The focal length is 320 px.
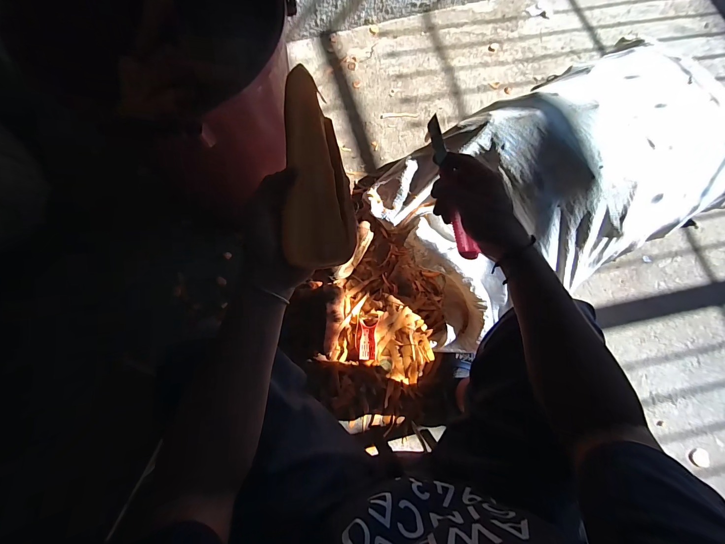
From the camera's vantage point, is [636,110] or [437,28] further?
[437,28]

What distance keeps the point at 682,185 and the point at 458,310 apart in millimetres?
589

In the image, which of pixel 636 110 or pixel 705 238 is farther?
pixel 705 238

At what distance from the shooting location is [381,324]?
2.895ft

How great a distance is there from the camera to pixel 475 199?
1.341 ft

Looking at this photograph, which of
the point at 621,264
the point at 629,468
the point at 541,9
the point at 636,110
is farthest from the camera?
the point at 541,9

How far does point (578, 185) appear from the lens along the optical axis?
29.71 inches

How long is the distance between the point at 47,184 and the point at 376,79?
45.44 inches

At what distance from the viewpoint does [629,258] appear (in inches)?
41.03

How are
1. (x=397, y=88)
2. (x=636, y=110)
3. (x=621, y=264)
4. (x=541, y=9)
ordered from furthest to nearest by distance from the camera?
(x=541, y=9) > (x=397, y=88) > (x=621, y=264) > (x=636, y=110)

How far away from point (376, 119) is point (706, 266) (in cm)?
120.5

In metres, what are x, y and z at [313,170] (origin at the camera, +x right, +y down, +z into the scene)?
(-0.050, -0.103, 0.328)

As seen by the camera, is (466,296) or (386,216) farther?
(386,216)

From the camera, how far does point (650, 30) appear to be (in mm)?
1271

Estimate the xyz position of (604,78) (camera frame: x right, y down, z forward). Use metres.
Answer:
(0.598, -0.478, 0.798)

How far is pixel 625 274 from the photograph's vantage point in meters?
1.029

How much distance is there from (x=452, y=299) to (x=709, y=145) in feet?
2.253

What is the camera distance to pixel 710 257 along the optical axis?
3.533ft

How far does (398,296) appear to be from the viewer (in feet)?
2.945

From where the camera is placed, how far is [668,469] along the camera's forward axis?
0.281 meters

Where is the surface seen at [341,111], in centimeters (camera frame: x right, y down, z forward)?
(-7.3, -55.8, 112.6)

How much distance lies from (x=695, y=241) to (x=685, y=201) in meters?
0.463

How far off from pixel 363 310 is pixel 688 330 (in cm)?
101.6
